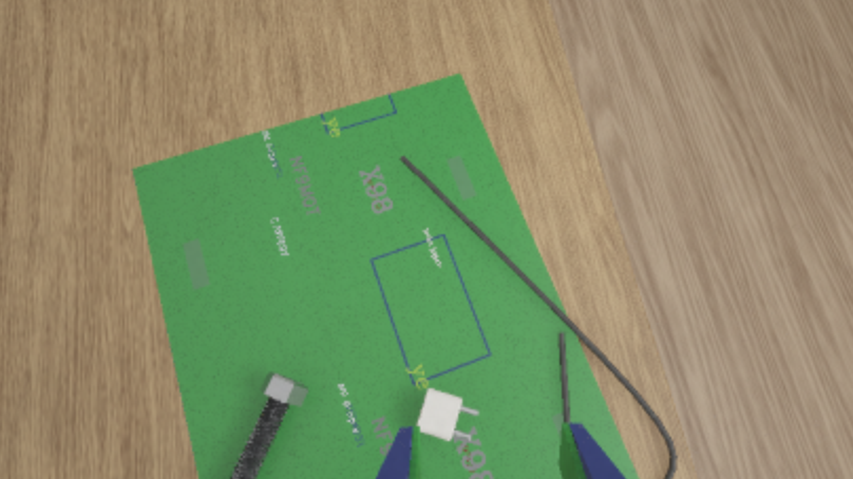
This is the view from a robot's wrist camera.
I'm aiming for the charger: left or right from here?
For the charger, it's left.
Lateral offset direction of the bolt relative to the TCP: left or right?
Left.
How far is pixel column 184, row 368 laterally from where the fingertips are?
Looks like 0.229 metres left.
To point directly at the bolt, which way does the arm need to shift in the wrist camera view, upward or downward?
Camera frame says down.
